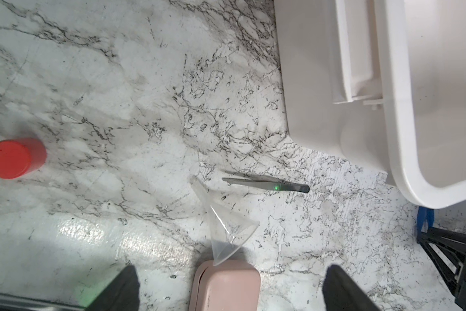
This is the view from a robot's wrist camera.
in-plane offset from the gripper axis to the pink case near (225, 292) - 0.2 centimetres to the left and 16.5 centimetres down
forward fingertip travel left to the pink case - 10.6 centimetres
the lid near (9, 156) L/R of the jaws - left
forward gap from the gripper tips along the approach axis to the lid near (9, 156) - 11.4 centimetres
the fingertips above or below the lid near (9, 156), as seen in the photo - below
